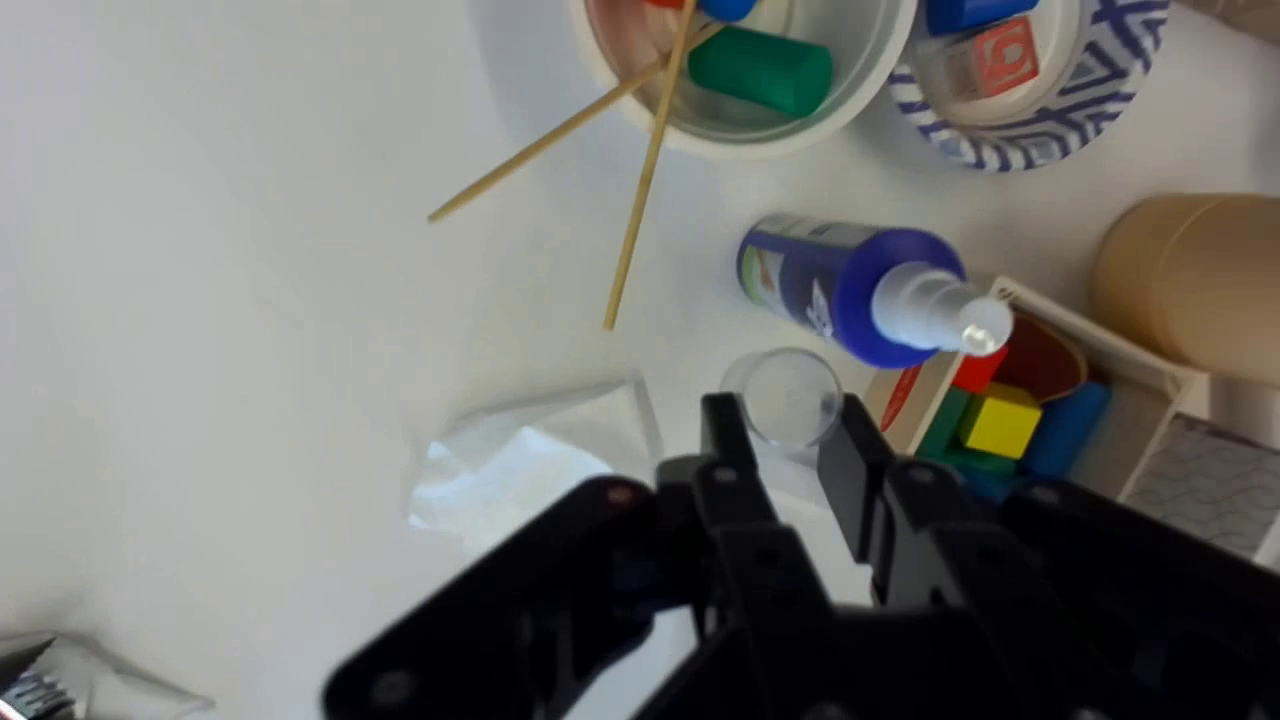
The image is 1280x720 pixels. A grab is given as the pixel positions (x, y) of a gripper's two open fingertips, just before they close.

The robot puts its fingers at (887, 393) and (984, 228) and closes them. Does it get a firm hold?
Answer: Yes

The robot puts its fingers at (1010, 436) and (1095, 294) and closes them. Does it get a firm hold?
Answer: No

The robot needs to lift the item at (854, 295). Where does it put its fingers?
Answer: [[890, 384], [976, 234]]

